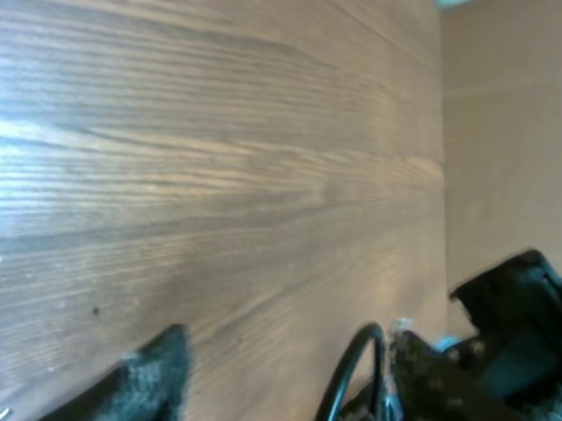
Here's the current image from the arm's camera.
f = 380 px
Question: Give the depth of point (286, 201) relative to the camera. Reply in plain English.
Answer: Judging by eye, point (286, 201) is 44.3 cm from the camera.

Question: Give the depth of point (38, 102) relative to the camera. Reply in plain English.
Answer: Judging by eye, point (38, 102) is 24.9 cm from the camera.

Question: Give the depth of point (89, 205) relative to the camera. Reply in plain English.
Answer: Judging by eye, point (89, 205) is 27.4 cm from the camera.

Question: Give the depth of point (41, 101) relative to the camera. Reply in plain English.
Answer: Judging by eye, point (41, 101) is 25.0 cm from the camera.

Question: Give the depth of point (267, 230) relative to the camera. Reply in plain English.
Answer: Judging by eye, point (267, 230) is 41.8 cm from the camera.

